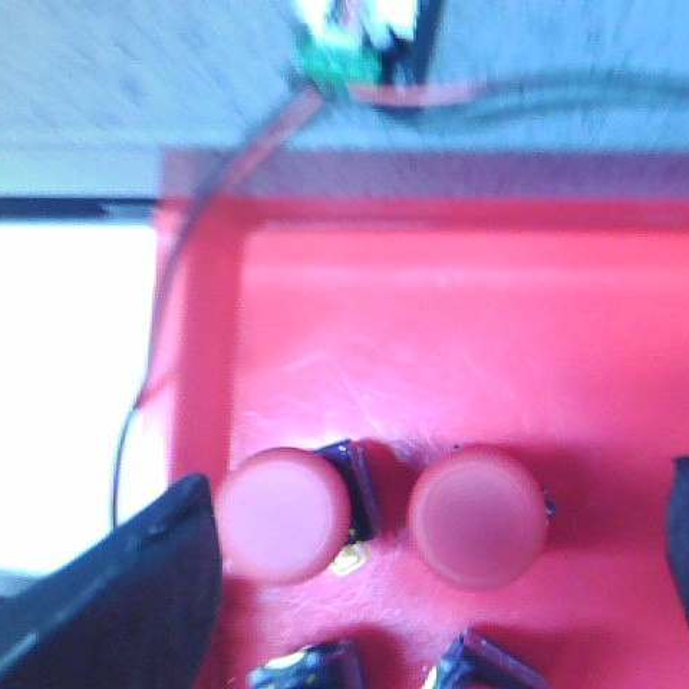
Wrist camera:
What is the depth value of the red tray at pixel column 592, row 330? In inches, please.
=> 10.7in.
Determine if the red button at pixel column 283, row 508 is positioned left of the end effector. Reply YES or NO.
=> YES.
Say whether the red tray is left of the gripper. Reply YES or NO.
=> NO.
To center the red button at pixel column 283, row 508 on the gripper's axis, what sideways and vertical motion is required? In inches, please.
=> Left by 1.8in / down by 1.7in.
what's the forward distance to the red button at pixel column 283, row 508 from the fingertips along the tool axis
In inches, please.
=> 2.6in.
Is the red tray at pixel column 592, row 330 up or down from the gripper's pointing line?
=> Down.
